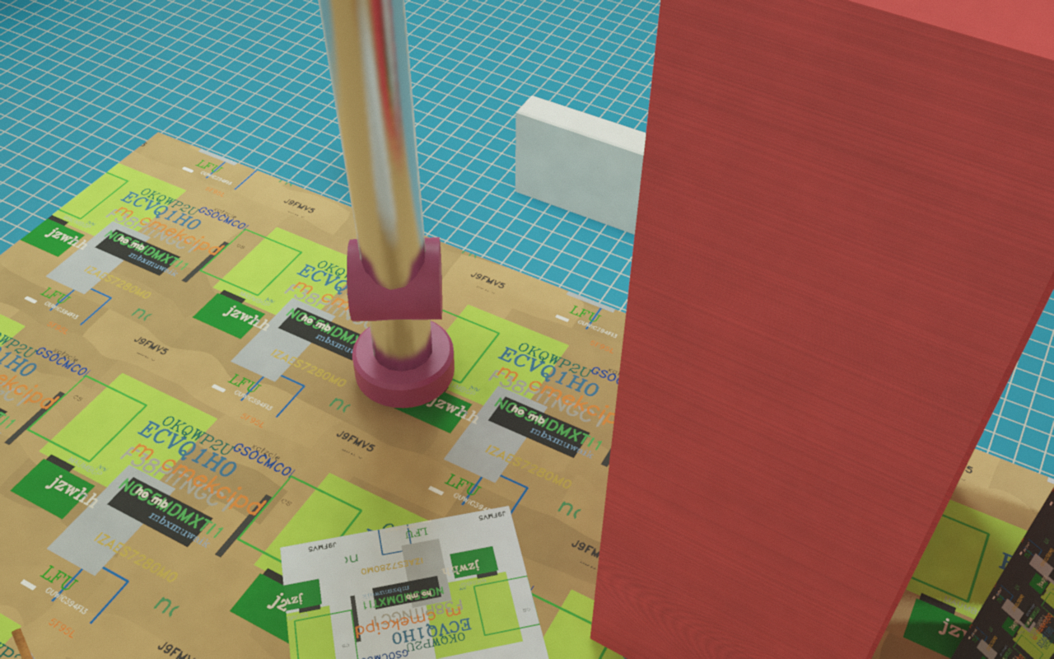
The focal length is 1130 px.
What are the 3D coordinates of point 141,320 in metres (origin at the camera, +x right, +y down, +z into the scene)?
(-0.412, -0.010, 1.206)

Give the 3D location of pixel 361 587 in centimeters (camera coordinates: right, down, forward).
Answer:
(-14.4, 22.6, 98.8)

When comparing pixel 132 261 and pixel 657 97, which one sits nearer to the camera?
pixel 657 97

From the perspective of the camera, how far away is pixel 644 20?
11.079 ft

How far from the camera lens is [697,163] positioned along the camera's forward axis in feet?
1.871

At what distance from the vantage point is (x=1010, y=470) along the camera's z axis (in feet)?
3.559

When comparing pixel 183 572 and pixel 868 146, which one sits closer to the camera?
pixel 868 146

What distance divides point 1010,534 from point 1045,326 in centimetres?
166.1

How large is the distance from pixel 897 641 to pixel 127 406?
756 mm

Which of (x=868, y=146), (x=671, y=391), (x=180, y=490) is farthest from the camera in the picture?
(x=180, y=490)

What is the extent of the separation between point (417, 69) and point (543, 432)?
88.86 inches

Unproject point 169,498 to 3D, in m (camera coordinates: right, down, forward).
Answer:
(-0.332, 0.157, 1.049)

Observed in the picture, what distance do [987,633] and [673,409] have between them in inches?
15.12

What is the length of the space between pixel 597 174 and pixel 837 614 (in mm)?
1971

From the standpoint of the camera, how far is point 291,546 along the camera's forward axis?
1.015 m

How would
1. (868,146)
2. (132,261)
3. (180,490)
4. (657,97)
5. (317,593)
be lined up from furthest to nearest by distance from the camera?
(132,261) → (180,490) → (317,593) → (657,97) → (868,146)

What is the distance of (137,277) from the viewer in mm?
1251

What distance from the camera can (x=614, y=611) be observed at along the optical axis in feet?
2.972

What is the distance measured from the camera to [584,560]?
3.313 feet

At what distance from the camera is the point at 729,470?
0.714m

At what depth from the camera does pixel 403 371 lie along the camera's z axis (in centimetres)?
111.5

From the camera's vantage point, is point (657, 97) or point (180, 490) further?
point (180, 490)

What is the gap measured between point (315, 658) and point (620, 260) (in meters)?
1.809
